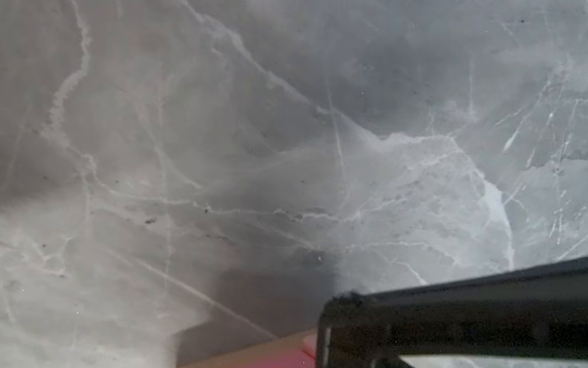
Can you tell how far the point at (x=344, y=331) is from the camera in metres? 0.112
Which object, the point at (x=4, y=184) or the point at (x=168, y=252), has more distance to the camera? point at (x=168, y=252)
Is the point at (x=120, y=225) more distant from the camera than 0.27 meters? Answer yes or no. no
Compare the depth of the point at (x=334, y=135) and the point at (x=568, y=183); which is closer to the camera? point at (x=334, y=135)
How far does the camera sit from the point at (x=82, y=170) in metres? 0.142
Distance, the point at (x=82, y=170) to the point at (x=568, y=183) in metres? 0.220
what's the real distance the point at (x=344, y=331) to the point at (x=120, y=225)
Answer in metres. 0.076
